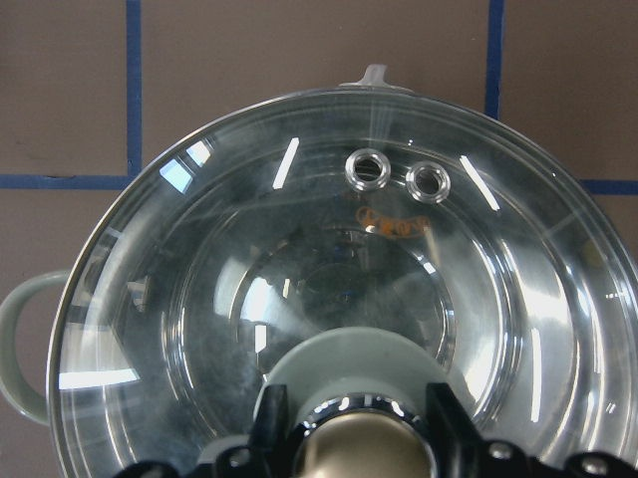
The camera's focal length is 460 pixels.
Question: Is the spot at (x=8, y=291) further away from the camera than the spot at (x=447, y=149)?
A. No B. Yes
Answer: B. Yes

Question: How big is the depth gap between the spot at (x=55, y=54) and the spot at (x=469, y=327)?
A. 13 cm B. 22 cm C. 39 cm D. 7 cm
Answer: D. 7 cm

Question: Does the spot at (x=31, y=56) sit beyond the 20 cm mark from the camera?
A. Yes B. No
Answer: A. Yes

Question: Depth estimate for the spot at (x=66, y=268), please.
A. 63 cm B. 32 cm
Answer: B. 32 cm

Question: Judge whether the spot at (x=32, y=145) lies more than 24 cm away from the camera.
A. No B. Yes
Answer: B. Yes

